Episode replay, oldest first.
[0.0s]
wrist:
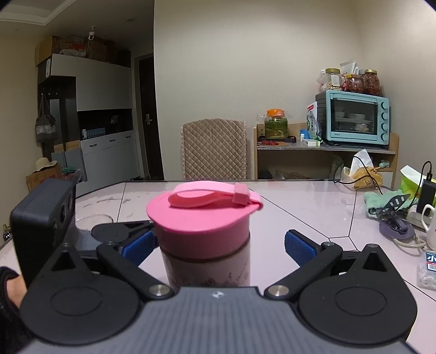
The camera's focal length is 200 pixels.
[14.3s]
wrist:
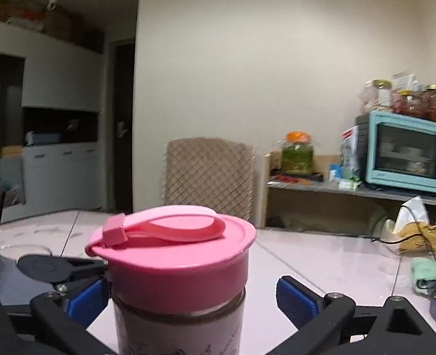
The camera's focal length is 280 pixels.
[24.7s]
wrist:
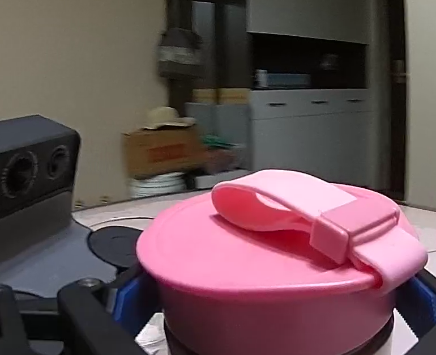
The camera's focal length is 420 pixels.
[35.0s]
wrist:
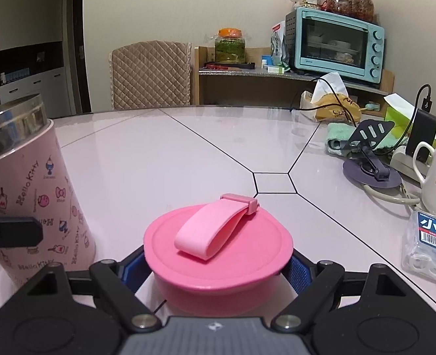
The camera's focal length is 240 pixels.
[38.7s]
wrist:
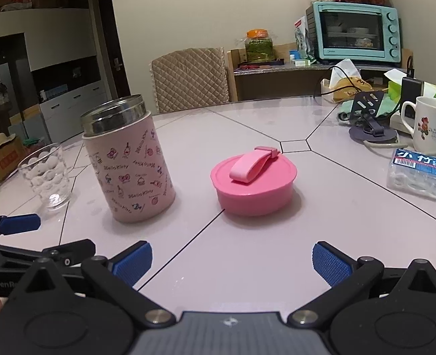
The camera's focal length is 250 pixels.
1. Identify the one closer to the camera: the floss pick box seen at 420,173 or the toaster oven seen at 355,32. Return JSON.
{"value": "floss pick box"}
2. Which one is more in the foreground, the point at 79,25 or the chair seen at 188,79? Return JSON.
{"value": "chair seen at 188,79"}
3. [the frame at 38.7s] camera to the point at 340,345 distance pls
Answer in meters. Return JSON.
{"value_m": 0.038}
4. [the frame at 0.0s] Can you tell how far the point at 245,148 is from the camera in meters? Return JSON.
{"value_m": 1.234}
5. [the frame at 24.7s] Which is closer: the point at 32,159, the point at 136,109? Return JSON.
{"value": "point at 32,159"}
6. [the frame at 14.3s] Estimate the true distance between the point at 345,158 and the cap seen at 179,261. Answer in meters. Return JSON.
{"value_m": 1.167}
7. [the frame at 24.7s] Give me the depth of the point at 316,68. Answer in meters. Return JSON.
{"value_m": 3.020}
